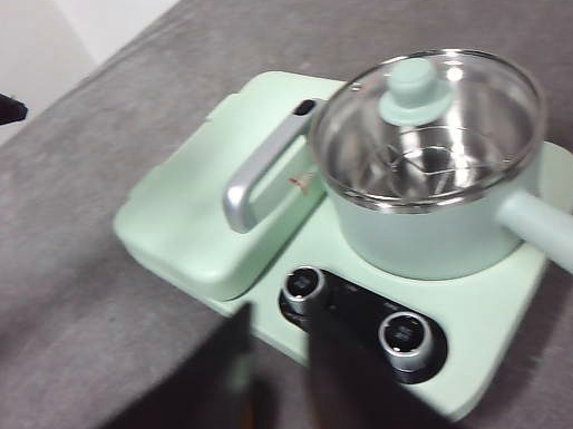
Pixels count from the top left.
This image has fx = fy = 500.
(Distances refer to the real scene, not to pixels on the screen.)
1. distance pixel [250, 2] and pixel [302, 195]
Approximately 62.1 cm
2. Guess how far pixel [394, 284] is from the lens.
Approximately 38.1 cm
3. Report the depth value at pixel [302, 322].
Approximately 38.0 cm
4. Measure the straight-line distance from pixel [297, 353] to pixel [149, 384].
Approximately 16.3 cm
